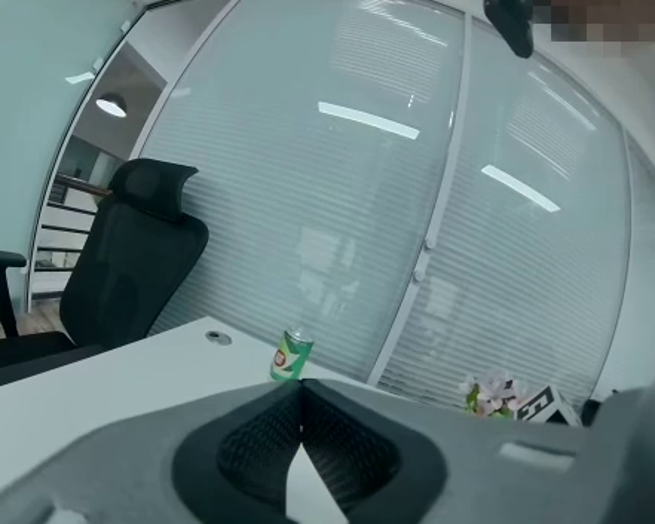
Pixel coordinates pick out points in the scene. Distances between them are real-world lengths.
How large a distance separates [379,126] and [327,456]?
31.62 inches

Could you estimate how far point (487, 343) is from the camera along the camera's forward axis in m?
0.630

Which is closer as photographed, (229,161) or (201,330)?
(201,330)

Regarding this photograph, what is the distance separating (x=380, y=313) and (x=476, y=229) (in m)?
0.399

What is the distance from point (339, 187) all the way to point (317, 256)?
0.218m

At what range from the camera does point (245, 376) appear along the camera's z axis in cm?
39.4

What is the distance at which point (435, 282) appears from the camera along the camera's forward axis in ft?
2.101

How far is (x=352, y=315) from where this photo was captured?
0.651 metres

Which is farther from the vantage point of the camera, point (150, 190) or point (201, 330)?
point (150, 190)

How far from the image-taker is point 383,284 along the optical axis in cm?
65.1

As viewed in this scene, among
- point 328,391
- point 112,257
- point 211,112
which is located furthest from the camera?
point 211,112

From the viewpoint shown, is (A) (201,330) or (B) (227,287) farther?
(B) (227,287)

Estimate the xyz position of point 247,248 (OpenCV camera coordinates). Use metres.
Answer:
(-0.248, -0.043, 0.667)

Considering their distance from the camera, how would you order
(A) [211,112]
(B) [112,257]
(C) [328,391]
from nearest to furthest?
1. (C) [328,391]
2. (B) [112,257]
3. (A) [211,112]

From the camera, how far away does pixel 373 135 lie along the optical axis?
2.185 ft

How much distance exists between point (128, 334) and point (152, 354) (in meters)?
0.248

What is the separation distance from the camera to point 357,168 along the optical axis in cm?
66.4

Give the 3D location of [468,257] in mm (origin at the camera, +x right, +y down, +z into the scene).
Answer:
(434, -17, 641)

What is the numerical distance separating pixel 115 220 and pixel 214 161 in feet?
1.287

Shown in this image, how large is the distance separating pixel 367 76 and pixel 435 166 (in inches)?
15.95

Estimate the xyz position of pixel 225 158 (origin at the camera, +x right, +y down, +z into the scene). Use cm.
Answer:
(-33.9, -35.8, 67.6)

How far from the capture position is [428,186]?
656mm

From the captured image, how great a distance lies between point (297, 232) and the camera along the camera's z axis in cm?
66.4
